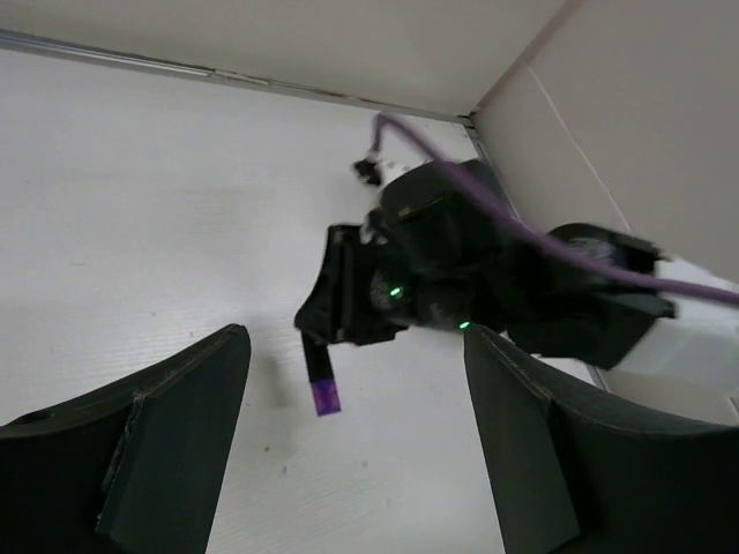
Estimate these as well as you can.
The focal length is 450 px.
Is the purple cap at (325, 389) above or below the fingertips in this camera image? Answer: below
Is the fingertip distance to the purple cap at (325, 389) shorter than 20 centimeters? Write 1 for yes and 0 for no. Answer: 0
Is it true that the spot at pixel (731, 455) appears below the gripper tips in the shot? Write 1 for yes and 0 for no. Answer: 1
